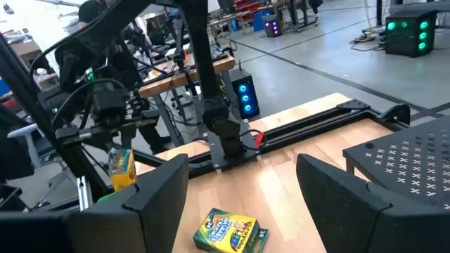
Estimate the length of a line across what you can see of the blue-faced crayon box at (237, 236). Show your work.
Actual size: about 11.7 cm
Endpoints: (199, 227), (264, 243)
Size in the image = sqrt((264 - 199)^2 + (243 - 227)^2) = 67 px
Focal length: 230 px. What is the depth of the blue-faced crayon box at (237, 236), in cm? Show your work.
Distance = focal length * actual size / size in the image = 230 * 11.7 / 67 = 40.2 cm
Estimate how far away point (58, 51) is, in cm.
43.2
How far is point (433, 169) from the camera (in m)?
0.231
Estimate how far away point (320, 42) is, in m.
4.179
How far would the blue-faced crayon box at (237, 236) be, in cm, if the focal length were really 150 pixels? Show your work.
Distance = focal length * actual size / size in the image = 150 * 11.7 / 67 = 26.2 cm
